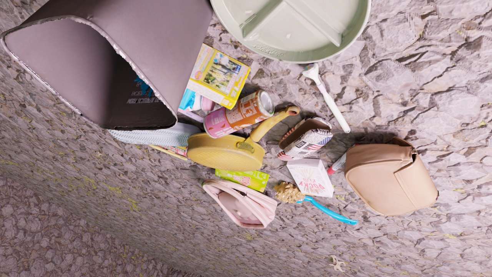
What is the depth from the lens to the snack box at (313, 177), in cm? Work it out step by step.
Opposite edges: (287, 162), (332, 196)
True span across the view: about 14.6 cm
Span in the image = sqrt((332 - 287)^2 + (196 - 162)^2) = 56 px
Focal length: about 350 px
Depth = focal length * true span / span in the image = 350 * 14.6 / 56 = 91.2 cm
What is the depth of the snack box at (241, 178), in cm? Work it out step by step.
Opposite edges: (215, 169), (265, 185)
True span across the view: about 15.6 cm
Span in the image = sqrt((265 - 215)^2 + (185 - 169)^2) = 52 px
Depth = focal length * true span / span in the image = 350 * 15.6 / 52 = 105.0 cm
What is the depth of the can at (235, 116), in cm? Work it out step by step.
Opposite edges: (205, 130), (271, 99)
True span across the view: about 15.0 cm
Span in the image = sqrt((271 - 205)^2 + (130 - 99)^2) = 73 px
Depth = focal length * true span / span in the image = 350 * 15.0 / 73 = 71.9 cm
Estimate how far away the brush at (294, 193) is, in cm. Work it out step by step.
Opposite edges: (275, 192), (357, 221)
True span across the view: about 24.9 cm
Span in the image = sqrt((357 - 275)^2 + (221 - 192)^2) = 87 px
Depth = focal length * true span / span in the image = 350 * 24.9 / 87 = 100.2 cm
